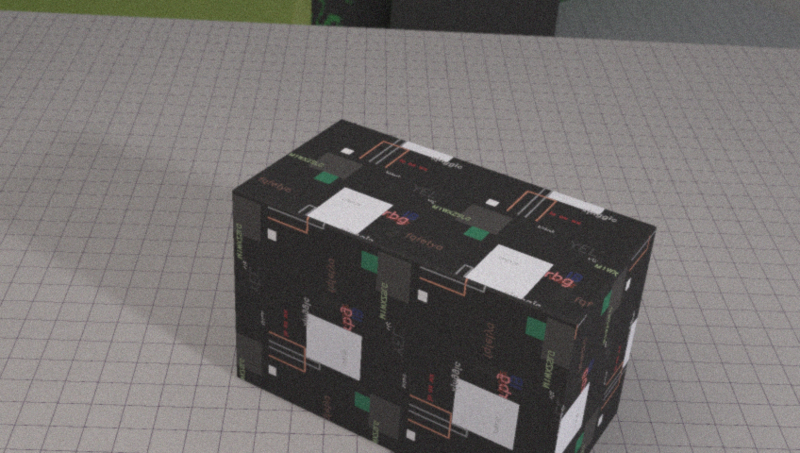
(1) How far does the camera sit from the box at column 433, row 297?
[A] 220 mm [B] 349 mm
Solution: B
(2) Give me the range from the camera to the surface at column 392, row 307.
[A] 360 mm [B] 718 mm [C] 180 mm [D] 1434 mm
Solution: A
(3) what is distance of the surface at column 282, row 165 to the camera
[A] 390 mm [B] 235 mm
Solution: A
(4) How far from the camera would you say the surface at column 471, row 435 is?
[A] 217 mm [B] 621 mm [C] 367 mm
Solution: C
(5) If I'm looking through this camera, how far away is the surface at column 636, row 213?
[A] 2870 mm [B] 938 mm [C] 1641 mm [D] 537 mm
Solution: D
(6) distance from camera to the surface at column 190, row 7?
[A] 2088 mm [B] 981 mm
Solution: A
